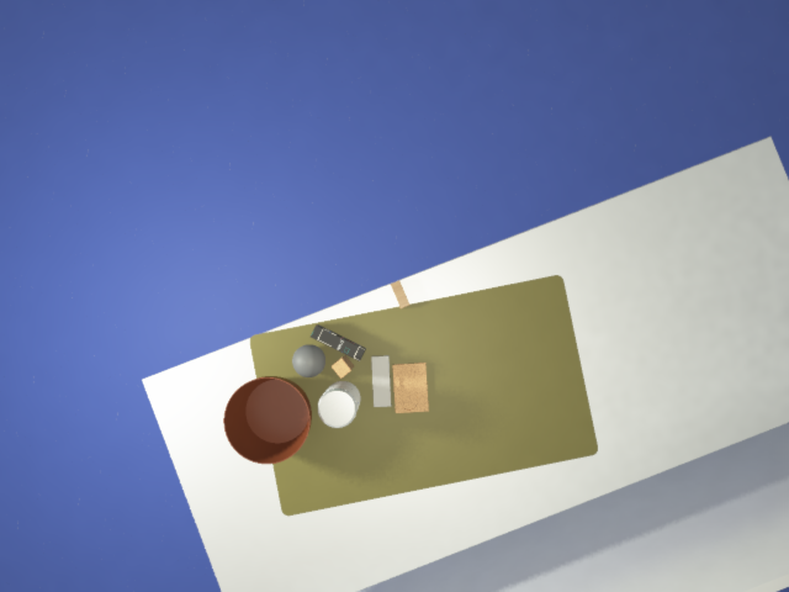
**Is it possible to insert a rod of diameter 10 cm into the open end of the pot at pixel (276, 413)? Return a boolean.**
true

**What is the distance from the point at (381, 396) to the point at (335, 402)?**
13 cm

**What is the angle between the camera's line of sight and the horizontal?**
89 degrees

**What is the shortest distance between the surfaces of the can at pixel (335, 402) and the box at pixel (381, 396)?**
3 cm

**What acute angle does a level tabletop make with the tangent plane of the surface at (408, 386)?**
1 degree

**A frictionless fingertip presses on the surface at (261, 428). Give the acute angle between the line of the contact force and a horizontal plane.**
89 degrees

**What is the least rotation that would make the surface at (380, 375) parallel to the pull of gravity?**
90 degrees

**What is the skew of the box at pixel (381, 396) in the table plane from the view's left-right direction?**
87 degrees

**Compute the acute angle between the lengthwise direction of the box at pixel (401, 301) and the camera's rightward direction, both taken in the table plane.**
67 degrees

